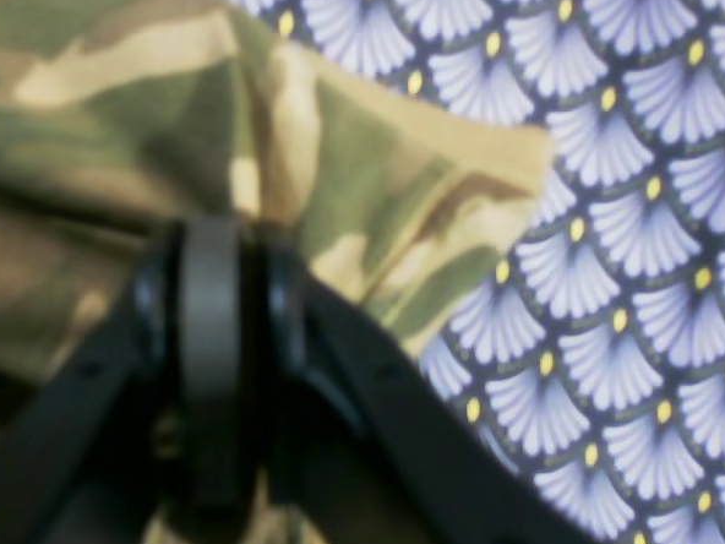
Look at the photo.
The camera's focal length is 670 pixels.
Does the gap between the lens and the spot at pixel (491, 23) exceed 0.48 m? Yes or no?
no
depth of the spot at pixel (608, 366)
The camera is 0.211 m from the spot at pixel (608, 366).
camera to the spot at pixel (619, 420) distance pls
Approximately 0.212 m.
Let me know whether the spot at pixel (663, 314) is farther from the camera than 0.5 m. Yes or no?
no
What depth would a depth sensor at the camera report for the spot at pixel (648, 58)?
Estimated at 0.212 m.
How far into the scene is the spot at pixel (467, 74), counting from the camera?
0.194 m, roughly.
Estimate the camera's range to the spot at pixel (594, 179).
0.209 m, roughly.
